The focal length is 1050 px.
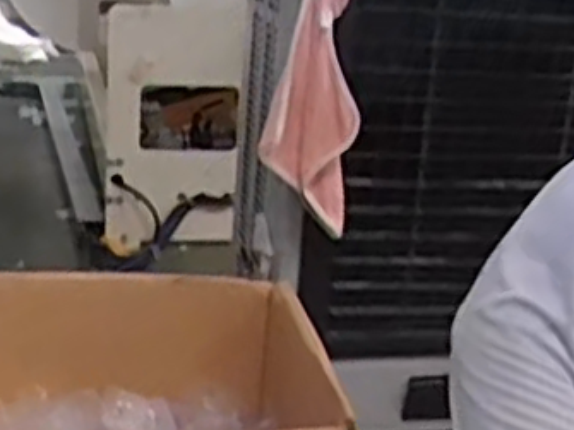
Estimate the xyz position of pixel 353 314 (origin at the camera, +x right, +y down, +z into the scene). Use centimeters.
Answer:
(11.9, 17.7, 186.7)

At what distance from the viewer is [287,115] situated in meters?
1.660

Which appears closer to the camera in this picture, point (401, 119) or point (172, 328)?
point (172, 328)

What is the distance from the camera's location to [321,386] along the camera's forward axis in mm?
1164

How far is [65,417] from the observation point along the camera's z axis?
131.0cm

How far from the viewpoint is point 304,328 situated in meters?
1.210

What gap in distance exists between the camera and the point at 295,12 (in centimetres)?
167.0

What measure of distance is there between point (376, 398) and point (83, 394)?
72.1cm

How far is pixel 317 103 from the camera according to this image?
1637 millimetres

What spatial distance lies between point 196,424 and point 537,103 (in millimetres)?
842

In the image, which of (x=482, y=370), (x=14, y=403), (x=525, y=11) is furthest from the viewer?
(x=525, y=11)

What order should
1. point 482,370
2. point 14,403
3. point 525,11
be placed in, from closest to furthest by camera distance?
point 482,370 < point 14,403 < point 525,11

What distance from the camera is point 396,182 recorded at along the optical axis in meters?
1.780

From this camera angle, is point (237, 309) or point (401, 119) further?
point (401, 119)

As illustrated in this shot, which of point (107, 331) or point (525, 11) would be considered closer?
point (107, 331)

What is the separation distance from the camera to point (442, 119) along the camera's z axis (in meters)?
1.767

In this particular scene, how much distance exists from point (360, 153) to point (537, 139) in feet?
1.077

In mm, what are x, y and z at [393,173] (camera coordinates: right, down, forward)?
(179, -69, 1776)

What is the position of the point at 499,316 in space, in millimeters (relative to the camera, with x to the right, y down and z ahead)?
(145, 69, 719)

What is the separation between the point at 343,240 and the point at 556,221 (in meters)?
1.050

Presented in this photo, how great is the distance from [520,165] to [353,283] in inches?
13.98

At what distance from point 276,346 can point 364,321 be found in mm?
589

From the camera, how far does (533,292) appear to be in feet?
2.346
